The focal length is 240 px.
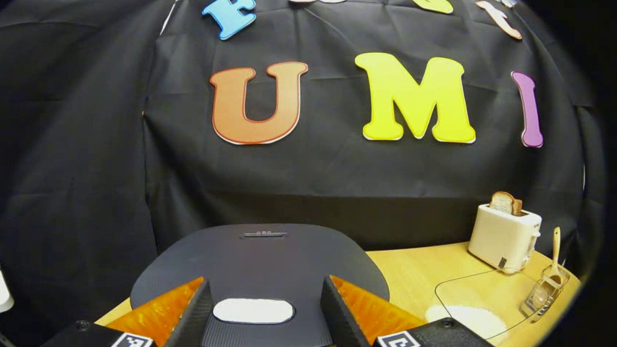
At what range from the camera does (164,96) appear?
626mm

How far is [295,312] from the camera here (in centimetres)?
11.2

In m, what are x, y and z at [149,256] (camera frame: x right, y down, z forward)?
(-0.544, 0.325, 0.607)

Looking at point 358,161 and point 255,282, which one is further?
point 358,161

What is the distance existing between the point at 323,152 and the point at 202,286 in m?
0.500

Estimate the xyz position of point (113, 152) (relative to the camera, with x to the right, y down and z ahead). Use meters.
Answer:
(-0.607, -0.093, 0.530)

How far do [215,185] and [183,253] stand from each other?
466 mm

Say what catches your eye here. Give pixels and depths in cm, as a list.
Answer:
- dark rice cooker (259,274): 15.1 cm

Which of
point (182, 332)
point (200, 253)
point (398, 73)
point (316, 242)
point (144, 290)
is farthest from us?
point (398, 73)

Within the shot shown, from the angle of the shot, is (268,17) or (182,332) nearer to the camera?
(182,332)

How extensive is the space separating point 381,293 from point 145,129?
2.673 ft

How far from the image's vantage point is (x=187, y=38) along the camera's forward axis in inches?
25.51

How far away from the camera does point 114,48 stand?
0.475 meters

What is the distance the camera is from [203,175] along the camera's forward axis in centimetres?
61.1

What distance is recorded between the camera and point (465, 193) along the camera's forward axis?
52.7cm

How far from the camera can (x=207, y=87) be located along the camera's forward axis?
63.8 cm

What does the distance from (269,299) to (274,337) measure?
0.035 metres

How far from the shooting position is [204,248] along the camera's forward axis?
18.2cm
